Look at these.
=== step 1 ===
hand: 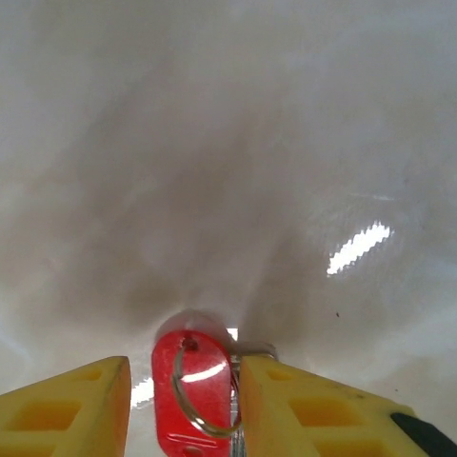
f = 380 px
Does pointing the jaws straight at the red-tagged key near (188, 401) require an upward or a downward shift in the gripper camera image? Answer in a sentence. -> In the gripper's camera frame, the direction toward the red-tagged key near (188, 401) is down.
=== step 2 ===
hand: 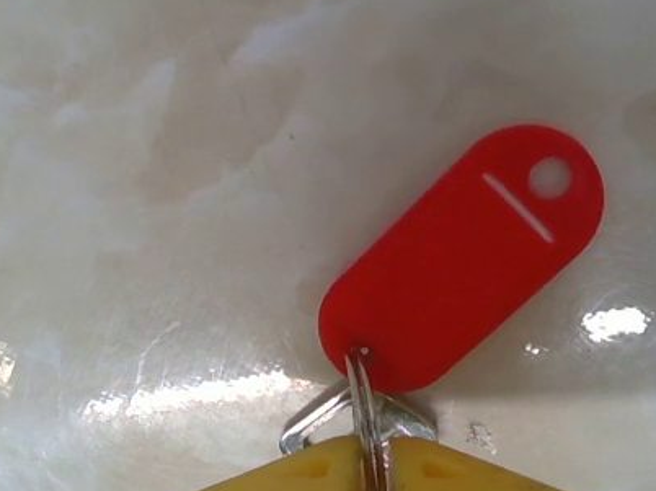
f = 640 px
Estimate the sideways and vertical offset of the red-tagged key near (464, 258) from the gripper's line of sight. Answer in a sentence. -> In the plane normal to the approach direction, the tool must move to align with the red-tagged key near (464, 258) by 1.2 cm right and 2.7 cm up.
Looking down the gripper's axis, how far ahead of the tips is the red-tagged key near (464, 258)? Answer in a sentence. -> Looking down the gripper's axis, the fingertips are behind the red-tagged key near (464, 258) by 1.3 cm.
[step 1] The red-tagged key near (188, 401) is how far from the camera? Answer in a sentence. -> The distance between the lens and the red-tagged key near (188, 401) is 10.4 cm.
